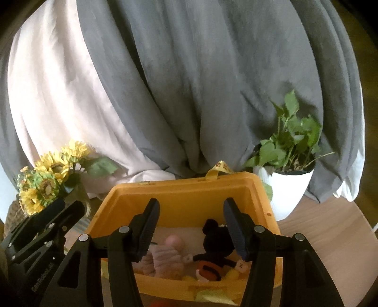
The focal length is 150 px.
**Question:** Need the camera-distance difference: the pink egg-shaped sponge at (x=174, y=240) minus the white pot at (x=288, y=177). Round it. Don't use digits.
**Answer:** five centimetres

**Question:** What's the depth to the black mouse plush toy at (x=217, y=243)? Round it. Don't use digits.
**Answer:** twenty-two centimetres

**Question:** How far is point (x=167, y=106) from me, looking through this camera? Round it. Don't use digits.
**Answer:** thirty-one centimetres

**Question:** From this vantage point, how far off is the orange plastic bin at (x=184, y=189)? Round it. Don't use digits.
**Answer:** twenty-six centimetres

**Question:** Say which is more distant from the camera: point (x=154, y=89) or point (x=207, y=283).
**Answer:** point (x=154, y=89)

**Question:** Distance from camera to point (x=207, y=221): does it exceed 70 centimetres? Answer yes or no.
**Answer:** no

**Question:** How far does the camera sit from point (x=266, y=235)? Round it. Don't use digits.
**Answer:** six centimetres

**Question:** The pink egg-shaped sponge at (x=174, y=240) is how far from the black mouse plush toy at (x=217, y=243)? Round it. Don't use digits.
**Answer:** eight centimetres

